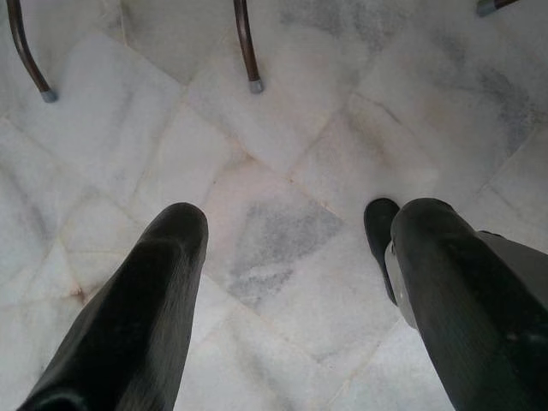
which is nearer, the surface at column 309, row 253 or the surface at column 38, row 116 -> the surface at column 309, row 253
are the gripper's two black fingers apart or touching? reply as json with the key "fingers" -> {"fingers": "apart"}
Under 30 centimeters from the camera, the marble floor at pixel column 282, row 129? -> no
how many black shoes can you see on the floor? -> there's one black shoe in view.
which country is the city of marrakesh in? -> marrakesh is in morocco.
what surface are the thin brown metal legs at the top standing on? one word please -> floor
